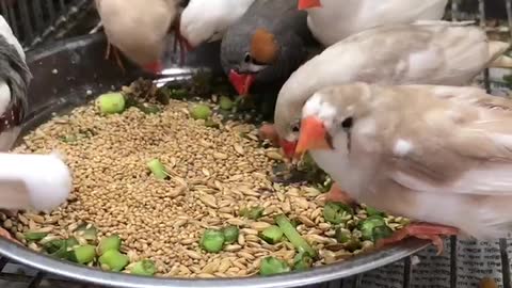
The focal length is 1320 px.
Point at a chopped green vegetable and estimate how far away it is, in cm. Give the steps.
Location: (293, 236)
Edges: (276, 217), (314, 257)
Apparent span = sqrt((314 - 276)^2 + (257 - 217)^2) = 55 px
Physical span ≈ 1.5 cm
Depth = focal length * physical span / apparent span = 1320 * 1.5 / 55 = 36.0 cm
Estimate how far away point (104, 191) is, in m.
0.379
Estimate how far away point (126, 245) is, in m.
0.360
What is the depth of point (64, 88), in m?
0.431
